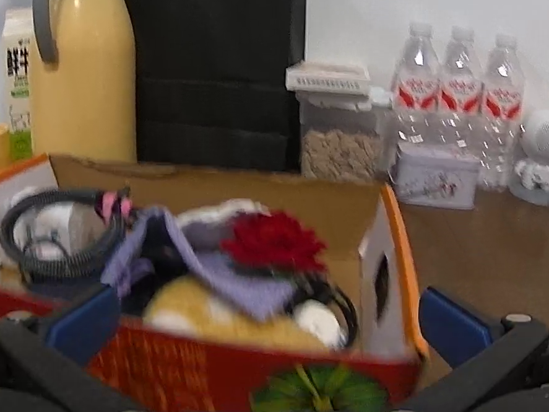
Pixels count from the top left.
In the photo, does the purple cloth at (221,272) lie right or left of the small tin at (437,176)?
Left.

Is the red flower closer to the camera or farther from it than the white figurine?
Closer.

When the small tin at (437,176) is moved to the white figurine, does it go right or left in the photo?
Right.

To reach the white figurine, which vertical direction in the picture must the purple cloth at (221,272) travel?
Up.

